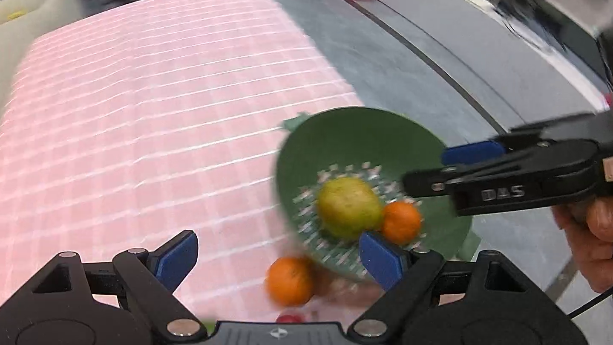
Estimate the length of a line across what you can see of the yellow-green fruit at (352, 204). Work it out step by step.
Real span ≈ 5.7 cm
Opposite edges: (321, 222), (374, 193)
Span in the image = √((374 - 321)² + (222 - 193)²) = 60 px
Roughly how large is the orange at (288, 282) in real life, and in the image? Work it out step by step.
Real span ≈ 4.4 cm
Opposite edges: (265, 282), (315, 282)
Span in the image = 315 - 265 = 50 px
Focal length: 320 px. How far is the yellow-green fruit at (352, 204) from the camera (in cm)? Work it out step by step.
Depth = focal length × real span / span in the image = 320 × 5.7 / 60 = 30.4 cm
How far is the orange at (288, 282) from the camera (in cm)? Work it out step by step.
Depth = focal length × real span / span in the image = 320 × 4.4 / 50 = 28.2 cm
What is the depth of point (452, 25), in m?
1.361
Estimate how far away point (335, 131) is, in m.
0.350
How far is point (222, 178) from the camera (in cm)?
37.4
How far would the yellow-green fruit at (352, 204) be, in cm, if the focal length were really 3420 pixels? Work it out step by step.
Depth = focal length × real span / span in the image = 3420 × 5.7 / 60 = 324.9 cm
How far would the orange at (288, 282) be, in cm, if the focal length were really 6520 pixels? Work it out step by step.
Depth = focal length × real span / span in the image = 6520 × 4.4 / 50 = 573.8 cm
